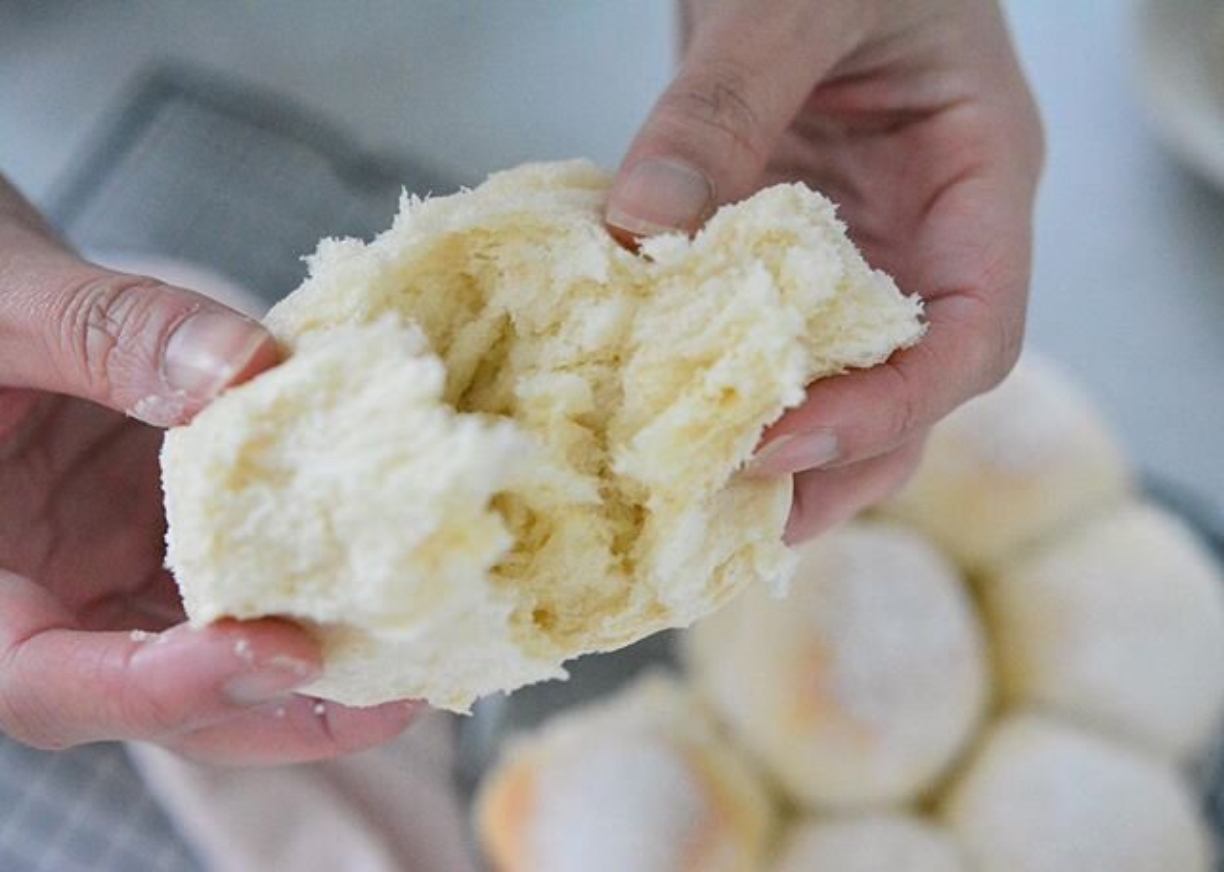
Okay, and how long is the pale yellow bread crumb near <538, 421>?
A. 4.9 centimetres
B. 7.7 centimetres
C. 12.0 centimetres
C.
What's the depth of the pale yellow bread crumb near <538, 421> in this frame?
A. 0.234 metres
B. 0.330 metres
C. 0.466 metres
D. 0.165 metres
B.
